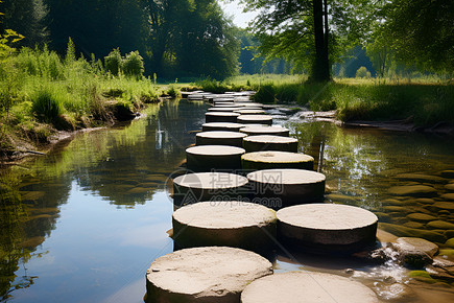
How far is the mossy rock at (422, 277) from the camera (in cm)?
280.3
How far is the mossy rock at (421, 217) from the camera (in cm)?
402.3
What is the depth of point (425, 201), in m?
4.539
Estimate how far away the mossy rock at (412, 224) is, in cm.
382.0
